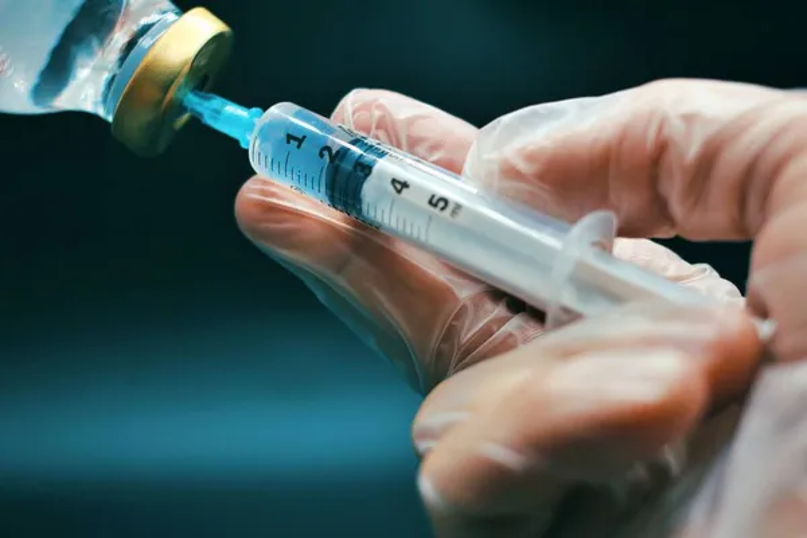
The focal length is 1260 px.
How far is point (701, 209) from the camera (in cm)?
22.5
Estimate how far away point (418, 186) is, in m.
0.232
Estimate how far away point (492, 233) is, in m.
0.223
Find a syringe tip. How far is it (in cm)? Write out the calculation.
Location: (223, 116)
Endpoints: (186, 97), (253, 129)
Apparent span = √((253 - 186)² + (129 - 97)²) = 74 px
Real span ≈ 1.5 cm
Depth = focal length · real span / apparent span = 1260 · 1.5 / 74 = 25.5 cm
